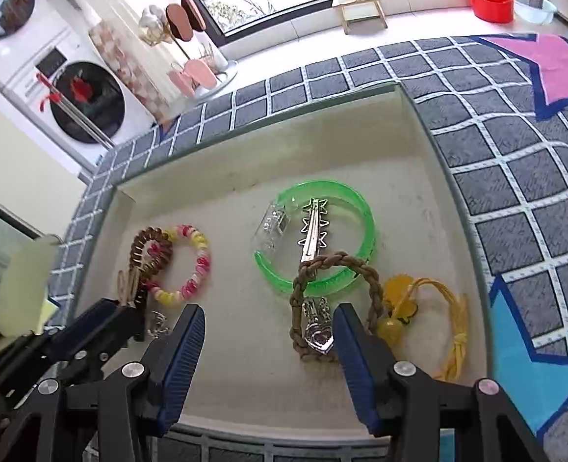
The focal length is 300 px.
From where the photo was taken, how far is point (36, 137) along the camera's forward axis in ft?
3.170

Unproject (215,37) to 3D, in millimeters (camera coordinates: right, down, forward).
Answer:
(-430, -1264, 1639)

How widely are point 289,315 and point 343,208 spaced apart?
0.075 m

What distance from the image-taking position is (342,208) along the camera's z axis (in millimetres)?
191

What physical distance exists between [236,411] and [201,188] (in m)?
0.187

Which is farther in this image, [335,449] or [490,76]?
[490,76]

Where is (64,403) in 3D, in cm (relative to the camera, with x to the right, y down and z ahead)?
(-6.0, 4.8, 5.6)

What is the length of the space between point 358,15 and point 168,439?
1.860 metres

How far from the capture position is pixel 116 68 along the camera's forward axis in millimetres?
1390

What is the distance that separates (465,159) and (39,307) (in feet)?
2.342

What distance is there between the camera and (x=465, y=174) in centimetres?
17.2

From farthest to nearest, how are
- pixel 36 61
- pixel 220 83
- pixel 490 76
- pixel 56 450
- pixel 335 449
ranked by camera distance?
1. pixel 220 83
2. pixel 36 61
3. pixel 490 76
4. pixel 335 449
5. pixel 56 450

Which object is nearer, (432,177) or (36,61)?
(432,177)

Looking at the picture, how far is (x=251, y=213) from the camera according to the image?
22.2 centimetres

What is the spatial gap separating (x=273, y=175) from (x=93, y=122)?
152.2cm

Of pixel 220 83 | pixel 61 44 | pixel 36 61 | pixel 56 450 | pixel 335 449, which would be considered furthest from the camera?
pixel 220 83

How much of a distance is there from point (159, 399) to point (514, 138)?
0.250m

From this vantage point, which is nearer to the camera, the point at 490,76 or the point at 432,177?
the point at 432,177

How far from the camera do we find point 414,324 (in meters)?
0.141

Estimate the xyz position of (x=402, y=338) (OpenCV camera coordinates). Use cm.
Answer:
(6.1, 5.4, 14.0)

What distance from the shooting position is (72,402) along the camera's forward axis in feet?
0.194

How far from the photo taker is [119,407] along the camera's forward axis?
0.188 ft

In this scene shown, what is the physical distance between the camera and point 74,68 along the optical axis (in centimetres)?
113.1
